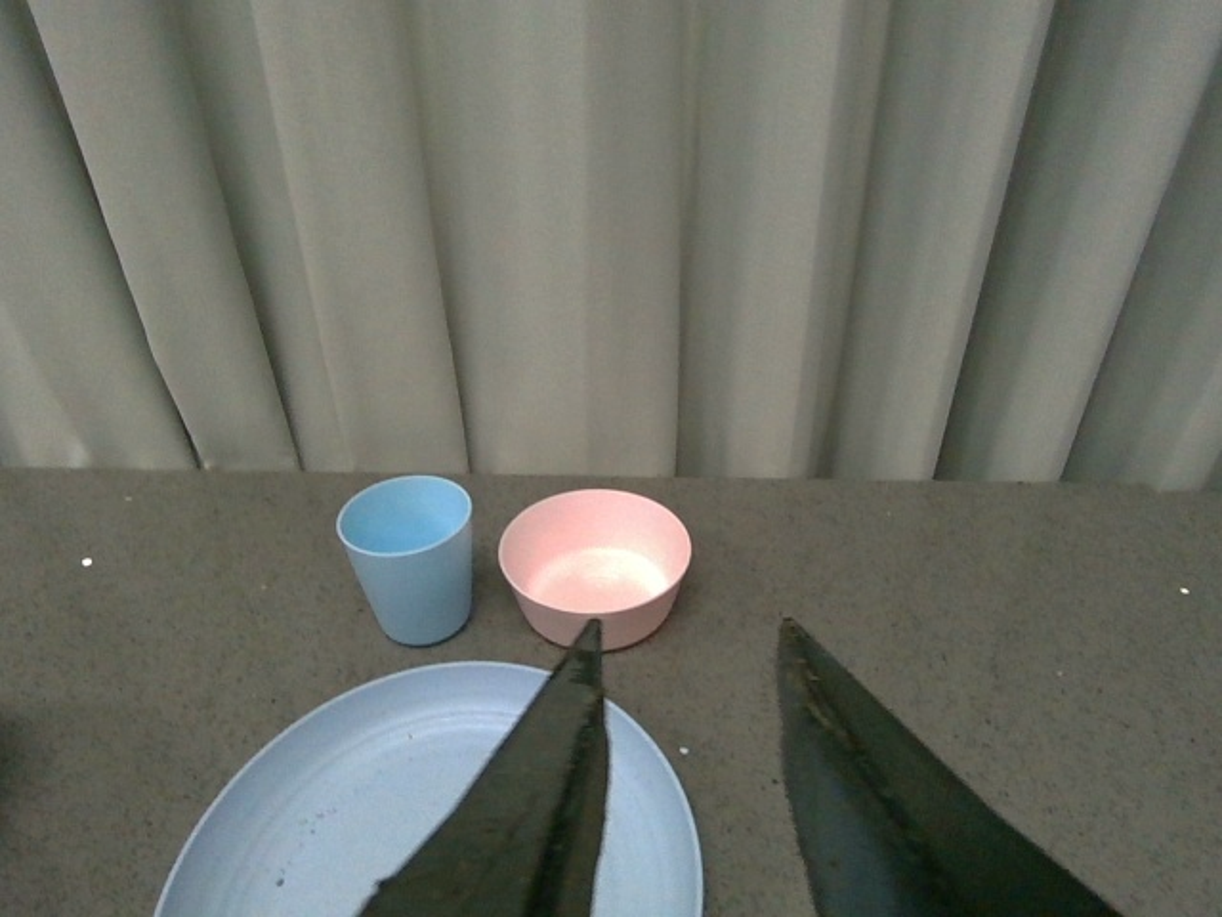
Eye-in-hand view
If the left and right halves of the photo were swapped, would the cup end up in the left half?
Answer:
no
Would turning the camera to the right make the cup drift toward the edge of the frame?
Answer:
yes
